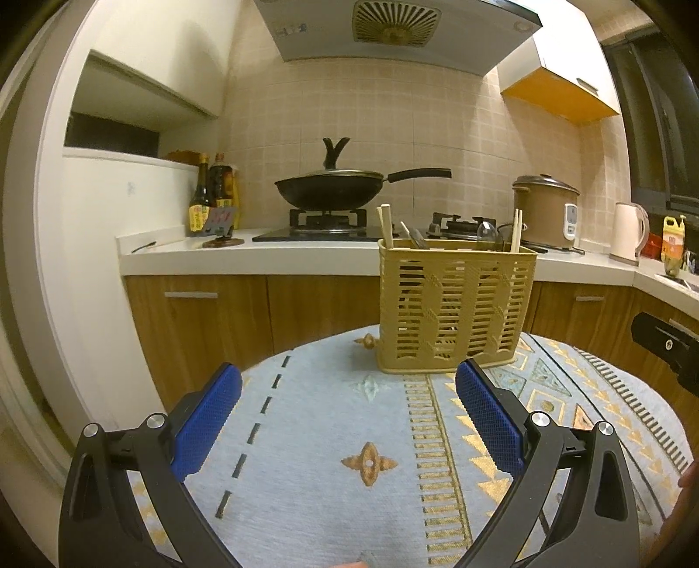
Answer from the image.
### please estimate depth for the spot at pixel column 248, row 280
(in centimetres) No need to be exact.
49 cm

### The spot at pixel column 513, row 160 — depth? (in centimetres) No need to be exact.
94 cm

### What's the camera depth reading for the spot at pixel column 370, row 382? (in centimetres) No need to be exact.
29 cm

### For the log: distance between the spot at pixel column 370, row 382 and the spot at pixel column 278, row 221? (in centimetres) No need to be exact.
89 cm

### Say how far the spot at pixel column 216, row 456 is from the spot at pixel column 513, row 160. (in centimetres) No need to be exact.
136 cm

